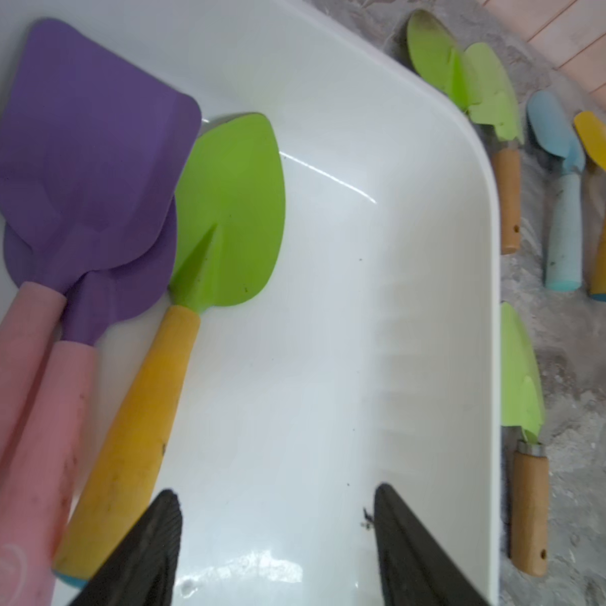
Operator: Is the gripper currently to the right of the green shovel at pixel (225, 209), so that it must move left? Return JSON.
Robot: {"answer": true}
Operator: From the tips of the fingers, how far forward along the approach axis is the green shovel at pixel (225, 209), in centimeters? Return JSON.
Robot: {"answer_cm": 11.9}
